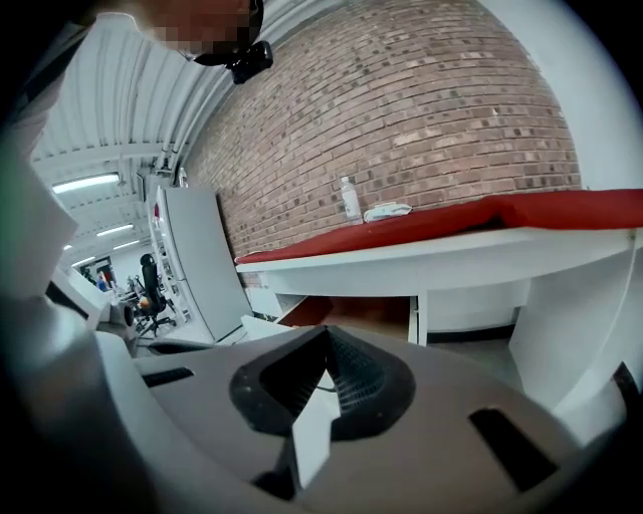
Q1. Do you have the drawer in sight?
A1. yes

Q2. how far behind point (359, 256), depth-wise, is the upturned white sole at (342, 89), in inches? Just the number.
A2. upturned white sole not visible

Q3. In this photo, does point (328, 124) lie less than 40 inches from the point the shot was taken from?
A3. yes

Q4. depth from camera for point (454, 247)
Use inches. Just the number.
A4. 4.0

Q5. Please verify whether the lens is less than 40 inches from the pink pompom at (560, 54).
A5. can't see any pink pompom

